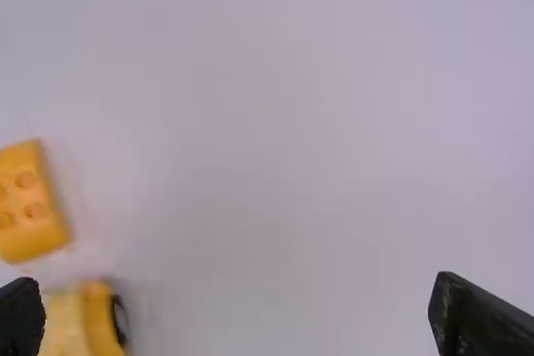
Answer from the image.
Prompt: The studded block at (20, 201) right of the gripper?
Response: No

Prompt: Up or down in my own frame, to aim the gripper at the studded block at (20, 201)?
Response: down

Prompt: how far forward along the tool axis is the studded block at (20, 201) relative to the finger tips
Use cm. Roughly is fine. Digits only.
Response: 9

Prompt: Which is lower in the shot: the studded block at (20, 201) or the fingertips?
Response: The fingertips

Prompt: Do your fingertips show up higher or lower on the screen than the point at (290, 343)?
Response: Higher

